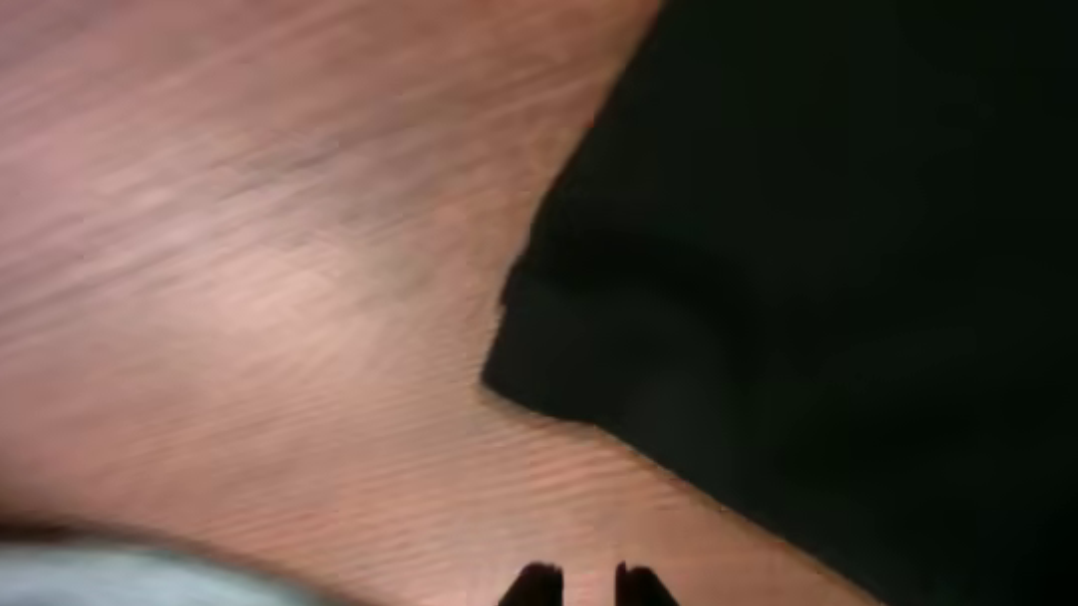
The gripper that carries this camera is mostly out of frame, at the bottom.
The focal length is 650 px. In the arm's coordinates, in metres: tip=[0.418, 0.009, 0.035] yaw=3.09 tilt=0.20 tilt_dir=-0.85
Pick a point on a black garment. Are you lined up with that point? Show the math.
Black garment: at (913, 260)
Spot straight below the gripper: (618, 462)
Gap right in the picture ≈ 0.052 m
Gap up in the picture ≈ 0.045 m
Picture right, in the arm's axes = (cos(yaw), sin(yaw)) = (cos(3.09), sin(3.09)) = (-0.999, 0.052)
Picture up, in the arm's axes = (-sin(yaw), cos(yaw)) = (-0.052, -0.999)
Move = gap right × picture right + gap up × picture up = 0.052 × (-0.999, 0.052) + 0.045 × (-0.052, -0.999) = (-0.054, -0.042) m
New position = tip + move = (0.418, 0.009) + (-0.054, -0.042) = (0.364, -0.033) m
Distance to move = √((-0.054)² + (-0.042)²) = 0.068 m
Lined up (within 0.02 m)? 0.068 ≥ 0.02, so no
